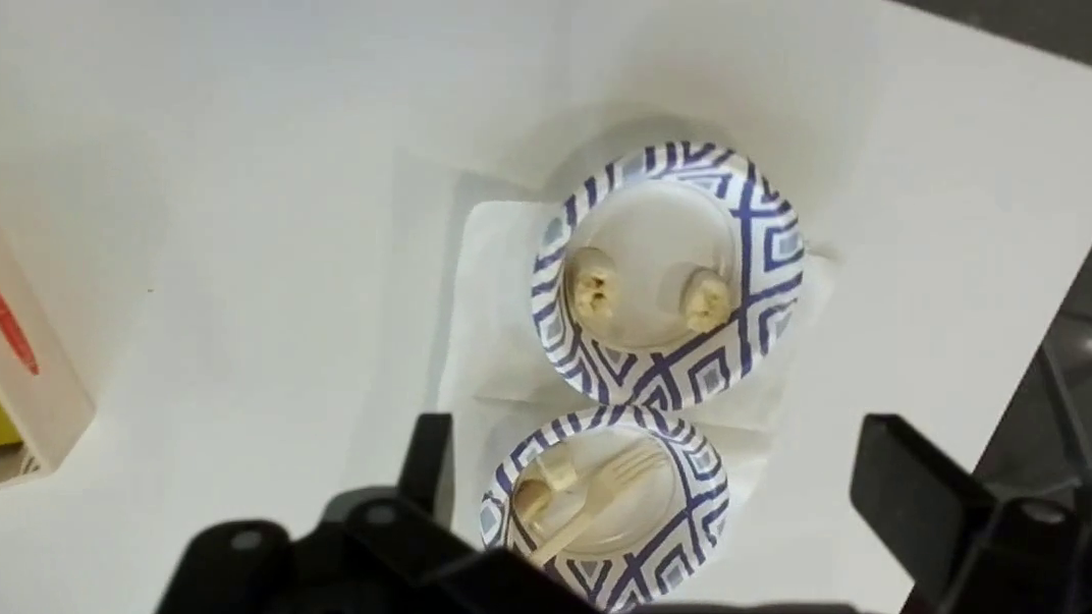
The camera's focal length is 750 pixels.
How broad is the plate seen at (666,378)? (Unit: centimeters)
The plate seen at (666,378): about 14.8 cm.
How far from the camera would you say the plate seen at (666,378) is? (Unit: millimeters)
Depth: 433 mm.
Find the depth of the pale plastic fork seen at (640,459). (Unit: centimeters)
Roughly 47.0 cm.
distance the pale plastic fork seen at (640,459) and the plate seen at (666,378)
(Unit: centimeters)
The distance is about 6.4 cm.
